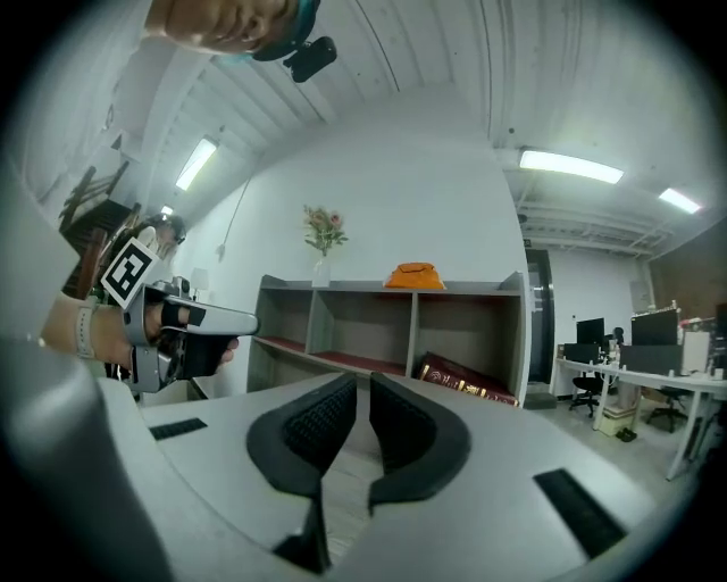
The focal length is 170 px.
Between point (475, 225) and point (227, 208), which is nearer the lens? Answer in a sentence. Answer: Of point (227, 208) and point (475, 225), nearest the camera position is point (475, 225).
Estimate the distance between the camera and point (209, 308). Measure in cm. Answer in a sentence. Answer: The distance from the camera to point (209, 308) comes out to 14.2 cm.
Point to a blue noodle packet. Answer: I don't see any blue noodle packet in this image.
